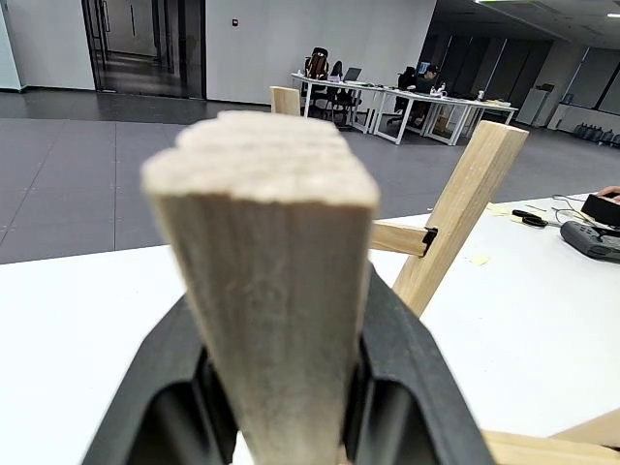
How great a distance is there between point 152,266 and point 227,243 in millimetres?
377

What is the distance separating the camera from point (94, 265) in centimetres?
35.9

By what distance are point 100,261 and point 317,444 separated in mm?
394

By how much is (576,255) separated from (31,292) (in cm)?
88.6

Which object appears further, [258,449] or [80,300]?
[80,300]

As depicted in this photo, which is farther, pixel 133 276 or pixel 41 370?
pixel 133 276

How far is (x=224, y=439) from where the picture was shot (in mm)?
65

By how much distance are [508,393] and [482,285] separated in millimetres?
197

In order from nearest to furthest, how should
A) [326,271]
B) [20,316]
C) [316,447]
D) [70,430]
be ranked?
[326,271]
[316,447]
[70,430]
[20,316]

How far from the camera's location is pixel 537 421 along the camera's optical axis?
265 mm

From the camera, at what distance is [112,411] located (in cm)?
5.2

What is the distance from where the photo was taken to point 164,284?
0.35 metres

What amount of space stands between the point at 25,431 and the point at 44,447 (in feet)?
0.07

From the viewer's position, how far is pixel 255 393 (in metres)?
0.06

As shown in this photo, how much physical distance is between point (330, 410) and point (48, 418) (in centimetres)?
26.3

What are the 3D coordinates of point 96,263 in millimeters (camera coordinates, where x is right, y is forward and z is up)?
(-258, 363, -25)

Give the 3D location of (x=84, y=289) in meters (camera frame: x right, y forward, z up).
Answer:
(-0.244, 0.326, -0.052)

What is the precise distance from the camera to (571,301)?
44.4 centimetres

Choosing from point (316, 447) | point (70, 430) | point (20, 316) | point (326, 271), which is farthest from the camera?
point (20, 316)

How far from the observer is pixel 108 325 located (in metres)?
0.29

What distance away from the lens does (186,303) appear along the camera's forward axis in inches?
2.69

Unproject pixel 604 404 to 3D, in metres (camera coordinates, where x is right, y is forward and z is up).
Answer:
(0.301, 0.290, -0.163)

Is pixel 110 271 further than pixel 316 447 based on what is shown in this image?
Yes
